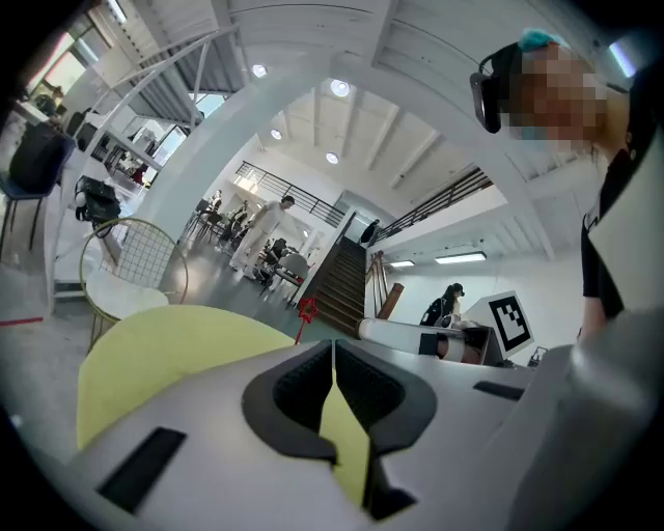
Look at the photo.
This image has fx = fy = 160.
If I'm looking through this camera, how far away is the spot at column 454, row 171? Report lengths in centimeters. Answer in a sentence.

Along the camera's viewing axis, the spot at column 454, row 171 is 420 centimeters out.

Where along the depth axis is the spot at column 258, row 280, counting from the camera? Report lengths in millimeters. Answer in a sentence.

The estimated depth of the spot at column 258, row 280 from the camera is 2764 millimeters.

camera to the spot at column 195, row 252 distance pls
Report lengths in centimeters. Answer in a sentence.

The estimated depth of the spot at column 195, row 252 from the camera is 218 centimeters.

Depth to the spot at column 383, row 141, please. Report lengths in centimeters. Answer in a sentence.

The spot at column 383, row 141 has a depth from the camera of 488 centimeters.

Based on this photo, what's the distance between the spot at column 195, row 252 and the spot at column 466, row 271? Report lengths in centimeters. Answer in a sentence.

Taking depth into account, the spot at column 195, row 252 and the spot at column 466, row 271 are 514 centimeters apart.

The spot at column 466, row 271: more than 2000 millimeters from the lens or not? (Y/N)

Y.

